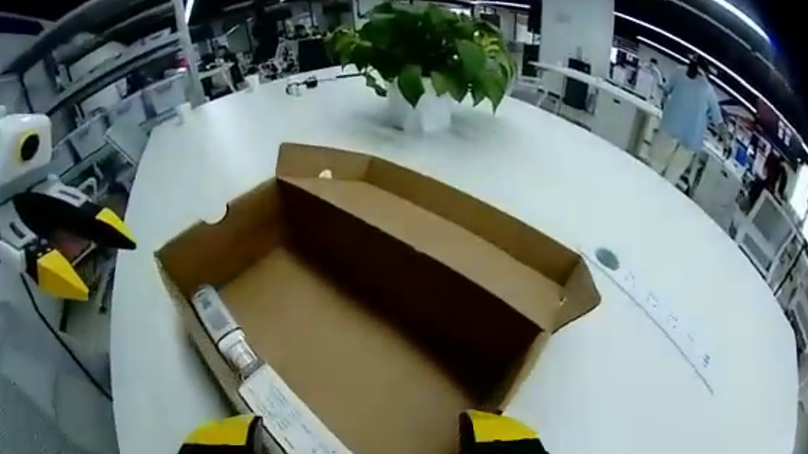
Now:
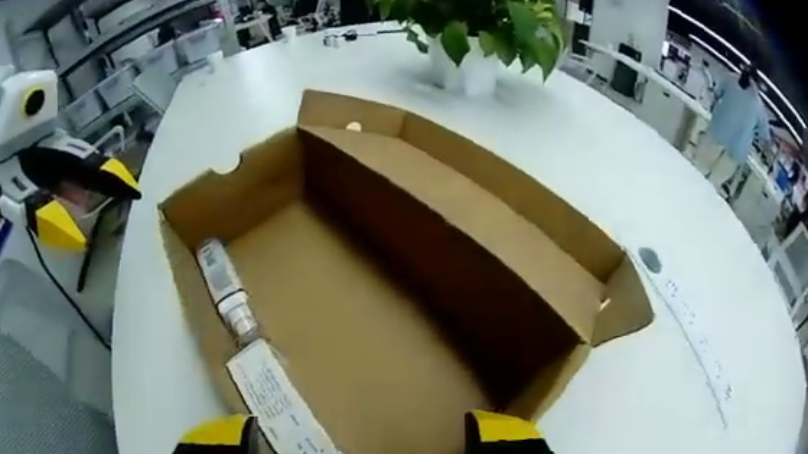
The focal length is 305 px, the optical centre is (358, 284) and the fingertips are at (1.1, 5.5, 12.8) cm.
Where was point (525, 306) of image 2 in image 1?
[490, 311]
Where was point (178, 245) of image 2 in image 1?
[175, 291]
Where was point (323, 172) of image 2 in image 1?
[302, 218]
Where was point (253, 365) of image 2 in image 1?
[262, 387]
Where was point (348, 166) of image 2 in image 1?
[325, 211]
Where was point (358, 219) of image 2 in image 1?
[337, 258]
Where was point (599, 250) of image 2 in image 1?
[553, 256]
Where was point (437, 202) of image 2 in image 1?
[406, 235]
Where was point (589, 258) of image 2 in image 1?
[545, 265]
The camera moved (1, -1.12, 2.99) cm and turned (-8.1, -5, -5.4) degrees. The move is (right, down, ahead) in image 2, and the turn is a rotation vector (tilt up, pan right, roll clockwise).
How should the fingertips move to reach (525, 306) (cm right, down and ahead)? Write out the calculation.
Match in image 1: (490, 311)
Lens distortion: significant, but it mostly cancels in the depth
With the camera's turn undone = (490, 311) rotated by (8.1, 5, 5.4) degrees = (521, 282)
Parallax in y = 282 − 306 = -24 px
Pixels from centre = 282 − 284 = -2 px
Depth = (focal length × move down − pixels from centre × move ahead) / parallax = (305 × (-1.12) − (-2) × 2.99) / (-24) = (-341.6 − (-5.98)) / (-24) = -335.62 / (-24) = 14.0 cm
Right of the camera ≈ 8.6 cm
Down from the camera ≈ 1.1 cm
Offset = (right, down, depth) − fingertips = (8.6, 1.1, 14.0) − (1.1, 5.5, 12.8) = (7.5, -4.4, 1.2) cm
Between the fingers? no
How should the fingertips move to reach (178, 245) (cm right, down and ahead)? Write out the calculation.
Match in image 1: (175, 291)
Lens distortion: significant, but it mostly cancels in the depth
With the camera's turn undone = (175, 291) rotated by (8.1, 5, 5.4) degrees = (210, 233)
Parallax in x = 210 − 178 = 32 px
Pixels from centre = 210 − 358 = -148 px
Depth = (focal length × move right − pixels from centre × move ahead) / parallax = (305 × 1 − (-148) × 2.99) / 32 = (305 − (-442.52)) / 32 = 747.52 / 32 = 23.4 cm
Right of the camera ≈ -16.0 cm
Down from the camera ≈ -3.4 cm
Offset = (right, down, depth) − fingertips = (-16.0, -3.4, 23.4) − (1.1, 5.5, 12.8) = (-17.1, -8.9, 10.6) cm
Between the fingers? no
